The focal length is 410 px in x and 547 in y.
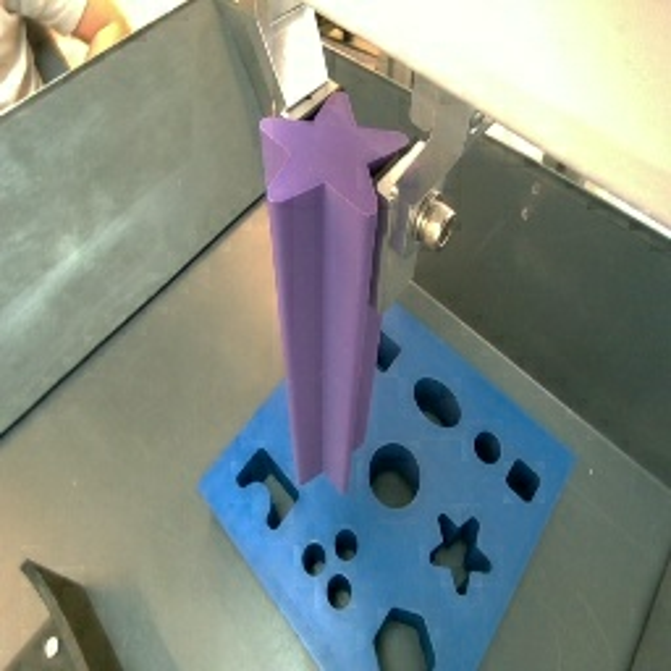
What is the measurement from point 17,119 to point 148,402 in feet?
0.790

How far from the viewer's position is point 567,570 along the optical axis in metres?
0.352

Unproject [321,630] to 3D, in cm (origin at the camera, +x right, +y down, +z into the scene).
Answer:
(-0.5, 16.3, 29.9)

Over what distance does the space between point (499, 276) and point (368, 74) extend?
21.5 centimetres

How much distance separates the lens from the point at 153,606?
359 millimetres

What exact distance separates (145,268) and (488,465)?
1.378 feet

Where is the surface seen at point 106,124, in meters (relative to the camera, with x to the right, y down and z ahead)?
(-0.239, -0.170, 0.437)

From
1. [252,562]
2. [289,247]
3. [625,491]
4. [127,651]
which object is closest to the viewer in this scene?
[289,247]

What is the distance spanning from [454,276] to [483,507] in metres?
0.203

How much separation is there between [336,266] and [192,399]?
1.188 ft

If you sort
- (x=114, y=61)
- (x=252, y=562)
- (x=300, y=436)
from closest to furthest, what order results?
(x=300, y=436) → (x=252, y=562) → (x=114, y=61)

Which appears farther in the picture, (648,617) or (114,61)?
(114,61)

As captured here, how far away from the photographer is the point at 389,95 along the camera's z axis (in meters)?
0.432

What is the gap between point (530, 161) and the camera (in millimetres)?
363

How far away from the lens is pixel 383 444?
359 mm

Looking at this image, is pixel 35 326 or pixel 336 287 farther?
pixel 35 326

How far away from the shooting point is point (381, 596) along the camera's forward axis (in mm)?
307

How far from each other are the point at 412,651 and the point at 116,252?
437 millimetres

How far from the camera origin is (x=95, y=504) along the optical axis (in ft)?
1.320

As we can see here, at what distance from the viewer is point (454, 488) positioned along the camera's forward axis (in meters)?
0.339

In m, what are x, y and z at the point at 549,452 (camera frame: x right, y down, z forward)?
(0.190, 0.075, 0.348)

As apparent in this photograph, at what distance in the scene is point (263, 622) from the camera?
0.348 metres
